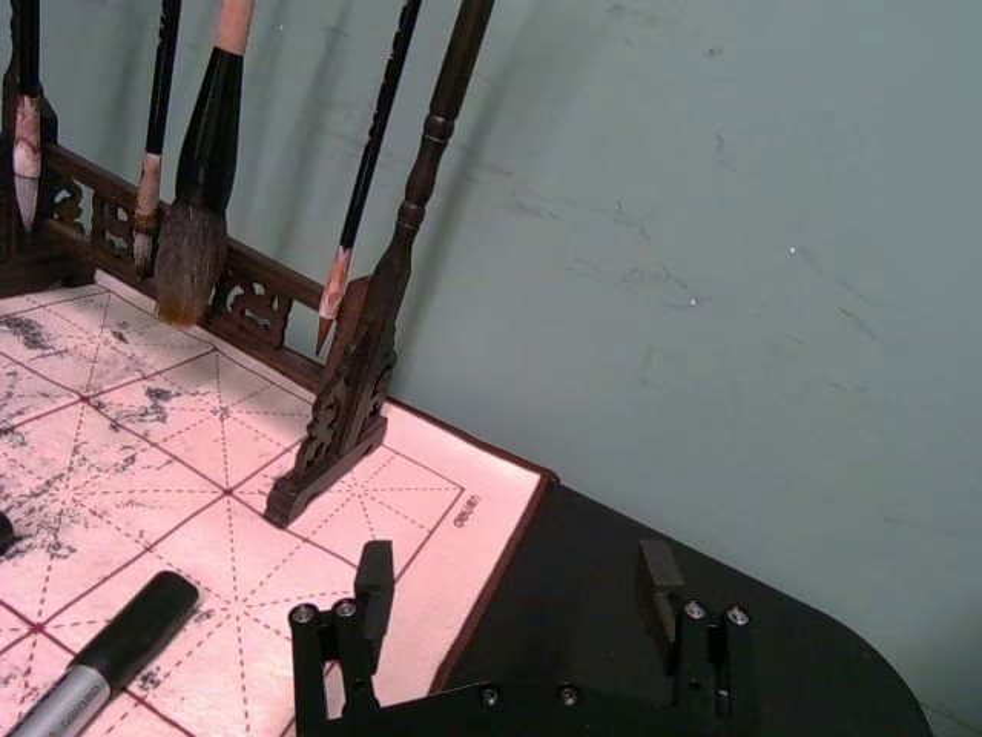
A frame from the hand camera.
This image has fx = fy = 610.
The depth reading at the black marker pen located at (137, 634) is 8.8 inches.
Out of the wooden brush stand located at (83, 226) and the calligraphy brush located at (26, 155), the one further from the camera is the wooden brush stand.
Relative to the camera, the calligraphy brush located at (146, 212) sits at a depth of 12.9 inches.
